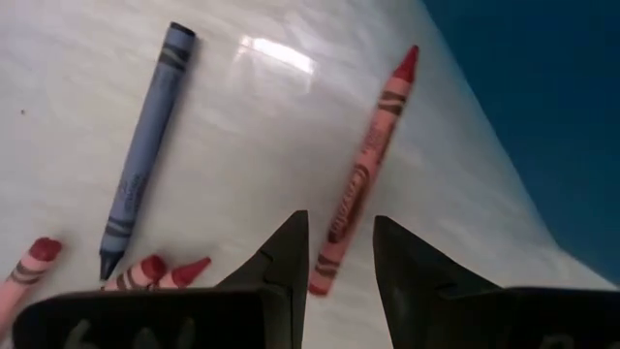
- For someone standing across from the camera and looking straight back at it, is the blue crayon at (145, 155) to the right or left of the red crayon at (366, 189)? Format: JSON
- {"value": "right"}
- From the camera's angle, does the red crayon at (366, 189) head right if it's pushed at the blue crayon at (145, 155)? Format: JSON
- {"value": "no"}
